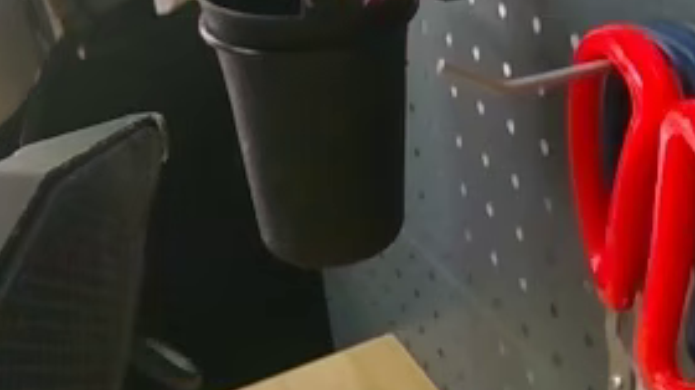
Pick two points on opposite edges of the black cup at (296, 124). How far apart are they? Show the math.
Real size ≈ 6.4 cm
Opposite edges: (237, 121), (405, 131)
Size in pixels = √((405 - 237)² + (131 - 121)²) = 168 px
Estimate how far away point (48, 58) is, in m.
0.255
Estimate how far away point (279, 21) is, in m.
0.319
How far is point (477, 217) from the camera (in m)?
0.426
